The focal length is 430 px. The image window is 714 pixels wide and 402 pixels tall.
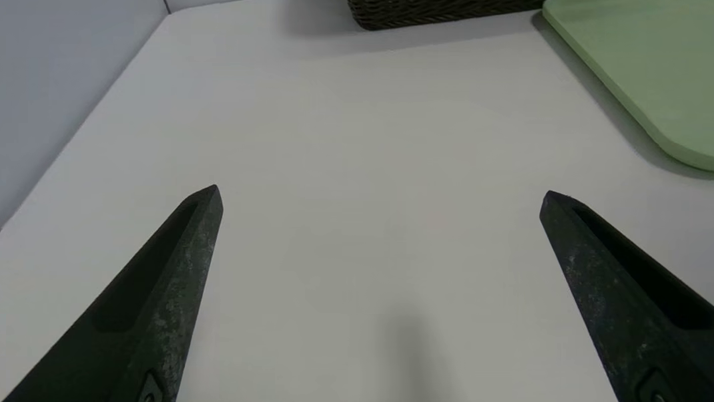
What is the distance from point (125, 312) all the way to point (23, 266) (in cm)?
24.2

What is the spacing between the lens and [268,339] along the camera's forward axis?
198 mm

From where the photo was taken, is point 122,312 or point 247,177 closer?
point 122,312

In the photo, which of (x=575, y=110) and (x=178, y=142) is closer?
(x=575, y=110)

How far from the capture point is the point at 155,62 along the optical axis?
18.19 inches

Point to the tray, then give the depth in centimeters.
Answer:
[688,72], 31.4 centimeters

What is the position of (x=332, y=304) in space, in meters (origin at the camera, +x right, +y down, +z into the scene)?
(-0.012, 0.050, 0.209)

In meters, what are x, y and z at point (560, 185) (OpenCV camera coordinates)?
(0.117, -0.009, 0.249)

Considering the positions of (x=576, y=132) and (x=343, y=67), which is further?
(x=343, y=67)

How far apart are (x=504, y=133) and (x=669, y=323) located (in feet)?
0.749

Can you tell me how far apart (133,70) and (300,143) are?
0.261 meters

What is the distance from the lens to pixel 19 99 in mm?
328

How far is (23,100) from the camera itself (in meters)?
0.332

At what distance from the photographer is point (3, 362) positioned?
0.675 feet

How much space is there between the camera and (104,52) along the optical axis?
0.442m

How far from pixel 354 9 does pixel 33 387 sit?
436 mm

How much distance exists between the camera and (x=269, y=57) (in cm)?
43.2

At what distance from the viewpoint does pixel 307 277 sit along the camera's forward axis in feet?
0.729
